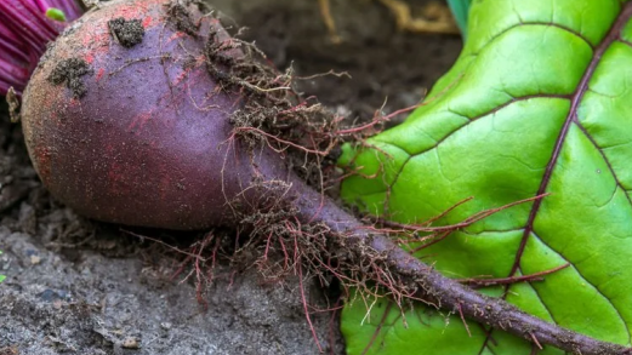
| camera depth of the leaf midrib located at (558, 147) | 312 mm |
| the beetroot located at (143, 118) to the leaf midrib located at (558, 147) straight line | 118 mm |
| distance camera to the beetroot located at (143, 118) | 311 mm |
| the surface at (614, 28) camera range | 336 mm |
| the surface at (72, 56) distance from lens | 315 mm |
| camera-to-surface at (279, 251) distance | 324 mm |
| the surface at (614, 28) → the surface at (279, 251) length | 123 mm |
